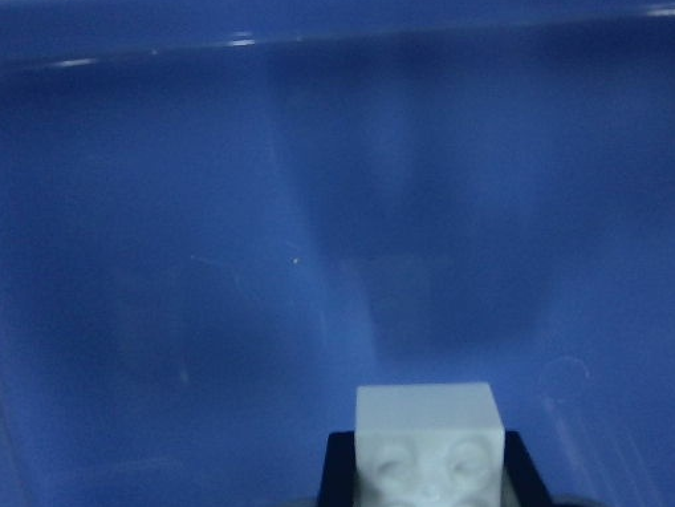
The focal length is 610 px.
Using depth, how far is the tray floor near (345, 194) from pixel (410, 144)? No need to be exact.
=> That's roughly 1 inch.
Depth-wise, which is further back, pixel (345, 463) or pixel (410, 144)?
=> Farther: pixel (410, 144)
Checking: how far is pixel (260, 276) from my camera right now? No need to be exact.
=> Around 7 inches.
